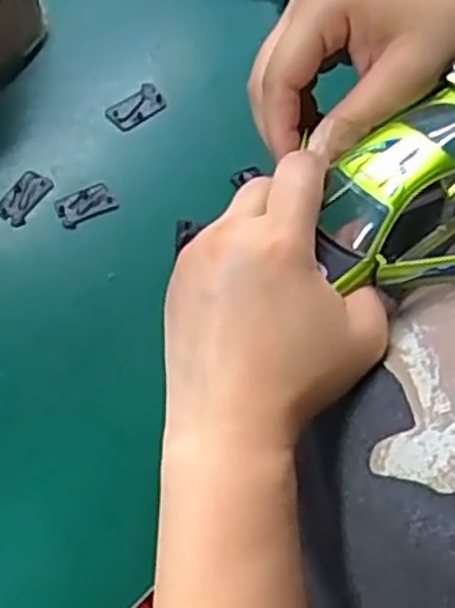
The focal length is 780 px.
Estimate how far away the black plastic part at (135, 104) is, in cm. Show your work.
Edges: (112, 124), (160, 92)
Physical size ≈ 3.5 cm
Apparent size = √((160 - 112)² + (124 - 92)²) = 58 px
Depth = focal length · physical size / apparent size = 780 · 3.5 / 58 = 47.1 cm
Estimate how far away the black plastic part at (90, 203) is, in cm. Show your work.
Edges: (58, 217), (112, 193)
Physical size ≈ 3.4 cm
Apparent size = √((112 - 58)² + (217 - 193)²) = 59 px
Depth = focal length · physical size / apparent size = 780 · 3.4 / 59 = 44.9 cm
